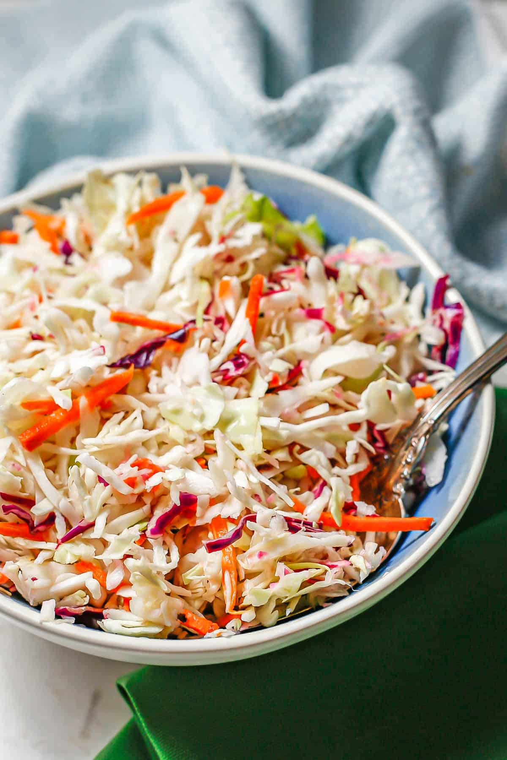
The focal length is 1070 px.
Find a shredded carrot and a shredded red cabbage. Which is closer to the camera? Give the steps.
Shredded carrot: at (369, 522), depth ≈ 36.1 cm
Shredded red cabbage: at (446, 324), depth ≈ 40.9 cm
Depths: 36.1 < 40.9
Answer: shredded carrot
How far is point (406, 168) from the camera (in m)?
0.486
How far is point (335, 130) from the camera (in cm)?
49.4
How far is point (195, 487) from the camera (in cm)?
36.1
